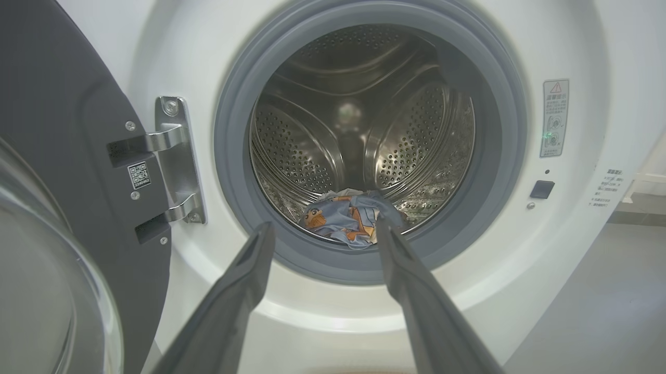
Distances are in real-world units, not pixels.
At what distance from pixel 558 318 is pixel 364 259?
25.34 inches

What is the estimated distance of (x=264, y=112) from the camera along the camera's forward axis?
0.496 meters

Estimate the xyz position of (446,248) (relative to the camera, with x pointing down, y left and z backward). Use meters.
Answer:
(0.082, -0.139, -0.312)

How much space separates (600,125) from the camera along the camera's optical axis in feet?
0.748

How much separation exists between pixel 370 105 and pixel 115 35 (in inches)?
16.31

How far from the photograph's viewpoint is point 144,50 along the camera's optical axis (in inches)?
7.34

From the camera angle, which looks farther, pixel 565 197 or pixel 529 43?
pixel 565 197

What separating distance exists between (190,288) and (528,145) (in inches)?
16.19

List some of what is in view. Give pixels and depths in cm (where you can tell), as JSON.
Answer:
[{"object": "clear glass bowl", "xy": [45, 277]}, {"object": "polished metal hinge", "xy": [174, 150], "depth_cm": 23.1}]

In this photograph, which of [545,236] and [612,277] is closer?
[545,236]

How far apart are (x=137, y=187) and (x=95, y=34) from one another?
4.62 inches

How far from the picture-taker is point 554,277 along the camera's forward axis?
316 mm

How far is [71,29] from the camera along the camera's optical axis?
0.131 m

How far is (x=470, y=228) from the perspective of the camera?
0.976 feet

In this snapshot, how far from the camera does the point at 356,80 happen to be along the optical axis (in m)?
0.479

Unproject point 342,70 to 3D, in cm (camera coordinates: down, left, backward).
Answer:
(-20.4, -1.7, -46.5)

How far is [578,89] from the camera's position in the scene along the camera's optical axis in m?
0.224

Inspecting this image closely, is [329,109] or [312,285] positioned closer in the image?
[312,285]
